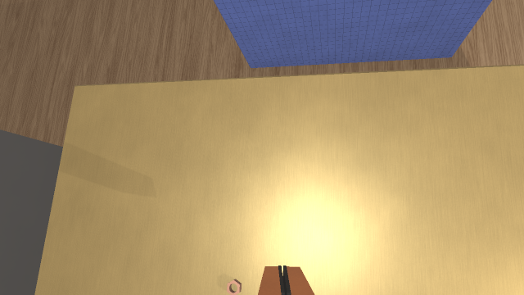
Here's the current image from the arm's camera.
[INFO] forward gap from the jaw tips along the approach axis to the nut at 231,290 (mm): 62
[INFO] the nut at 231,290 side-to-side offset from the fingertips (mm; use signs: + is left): +34
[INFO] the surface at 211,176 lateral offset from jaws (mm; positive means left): +53
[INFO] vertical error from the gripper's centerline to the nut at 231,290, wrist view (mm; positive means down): +38
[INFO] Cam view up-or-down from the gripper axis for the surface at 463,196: up
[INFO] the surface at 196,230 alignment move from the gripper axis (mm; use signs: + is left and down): (+64, -1)
